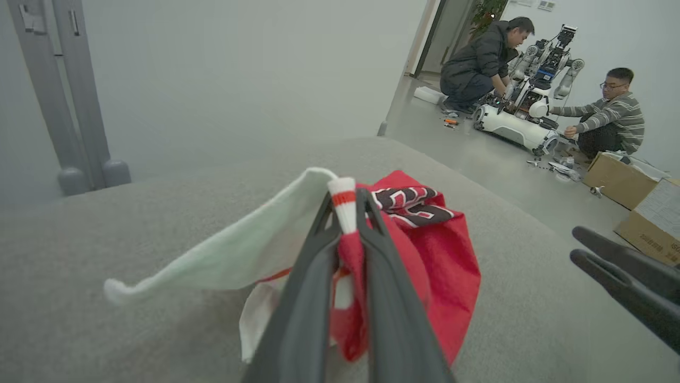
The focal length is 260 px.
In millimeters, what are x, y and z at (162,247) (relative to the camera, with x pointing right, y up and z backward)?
(-166, -61, -238)

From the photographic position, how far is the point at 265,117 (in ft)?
2.346

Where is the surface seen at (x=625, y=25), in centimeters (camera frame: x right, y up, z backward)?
(325.5, 178.8, -273.1)

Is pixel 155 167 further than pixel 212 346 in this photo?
Yes

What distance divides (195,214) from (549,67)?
3.669 metres

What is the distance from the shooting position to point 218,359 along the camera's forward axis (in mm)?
174

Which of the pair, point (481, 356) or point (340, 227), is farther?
point (481, 356)

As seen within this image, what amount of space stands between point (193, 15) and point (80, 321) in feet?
1.713

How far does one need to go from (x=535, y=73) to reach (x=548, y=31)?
0.845 meters

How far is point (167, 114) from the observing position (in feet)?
1.753

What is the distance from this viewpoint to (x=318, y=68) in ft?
2.471

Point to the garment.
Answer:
(441, 255)

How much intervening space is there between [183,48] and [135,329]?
20.07 inches

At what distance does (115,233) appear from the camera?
23.9 cm

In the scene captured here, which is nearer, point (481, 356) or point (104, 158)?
point (481, 356)

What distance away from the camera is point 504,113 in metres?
2.755

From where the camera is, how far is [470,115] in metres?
3.127

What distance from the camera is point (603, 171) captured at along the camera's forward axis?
221.1cm

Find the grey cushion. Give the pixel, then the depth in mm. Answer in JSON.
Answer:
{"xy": [159, 213], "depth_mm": 275}
